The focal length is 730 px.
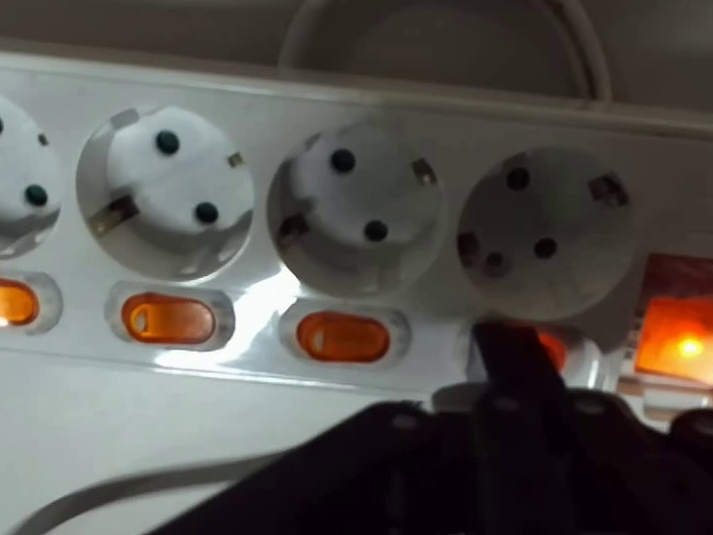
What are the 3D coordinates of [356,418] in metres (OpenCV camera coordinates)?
(0.000, 0.025, 0.121)

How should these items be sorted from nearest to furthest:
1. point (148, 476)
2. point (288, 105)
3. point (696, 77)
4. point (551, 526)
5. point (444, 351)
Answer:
point (551, 526) < point (288, 105) < point (444, 351) < point (696, 77) < point (148, 476)

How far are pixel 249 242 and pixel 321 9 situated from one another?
66 millimetres

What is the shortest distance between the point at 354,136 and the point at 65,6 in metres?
0.086

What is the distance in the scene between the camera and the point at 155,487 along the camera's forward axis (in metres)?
0.243

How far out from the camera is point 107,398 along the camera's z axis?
0.761ft

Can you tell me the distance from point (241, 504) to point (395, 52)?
0.136m

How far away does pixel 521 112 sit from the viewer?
0.509 ft

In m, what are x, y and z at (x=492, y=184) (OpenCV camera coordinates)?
(0.033, -0.020, 0.177)

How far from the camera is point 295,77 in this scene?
164 mm

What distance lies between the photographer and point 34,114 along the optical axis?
0.159 meters

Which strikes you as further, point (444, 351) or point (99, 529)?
point (99, 529)

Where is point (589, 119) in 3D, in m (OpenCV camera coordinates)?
(0.049, -0.032, 0.155)

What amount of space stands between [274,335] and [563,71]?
0.342ft

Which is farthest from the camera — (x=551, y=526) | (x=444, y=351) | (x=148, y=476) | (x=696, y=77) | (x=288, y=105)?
(x=148, y=476)

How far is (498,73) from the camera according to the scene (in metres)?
0.198

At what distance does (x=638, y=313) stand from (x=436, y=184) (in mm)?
56

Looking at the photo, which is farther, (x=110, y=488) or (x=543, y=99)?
(x=110, y=488)

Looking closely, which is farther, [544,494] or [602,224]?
[602,224]

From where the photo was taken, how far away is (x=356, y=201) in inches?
7.08

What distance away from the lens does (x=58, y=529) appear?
24.9cm

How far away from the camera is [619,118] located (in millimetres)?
155

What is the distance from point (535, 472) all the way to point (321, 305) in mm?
83
